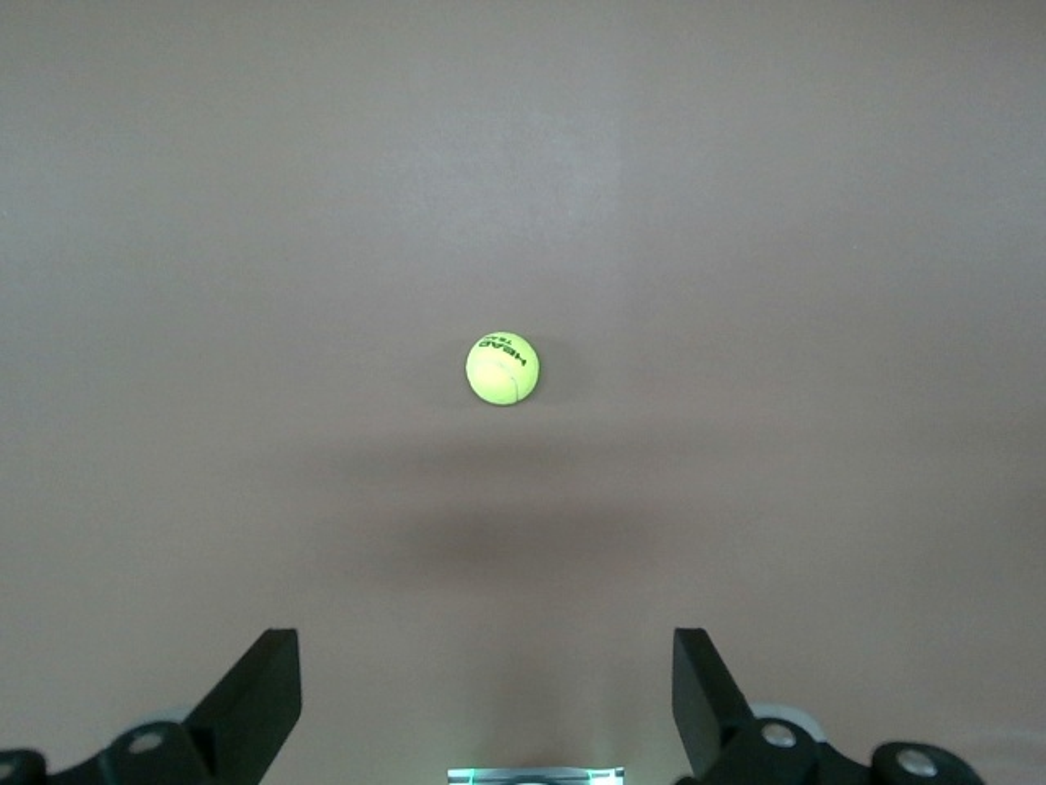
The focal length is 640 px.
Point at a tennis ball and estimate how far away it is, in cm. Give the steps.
Location: (502, 367)
Endpoints: (466, 368), (538, 368)
Size in the image = 538 - 466 = 72 px
True size: about 6.5 cm
Distance from the camera = focal length * true size / size in the image = 640 * 6.5 / 72 = 57.8 cm
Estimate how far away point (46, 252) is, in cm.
59.6
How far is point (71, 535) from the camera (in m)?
0.646
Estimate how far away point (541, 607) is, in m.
0.659
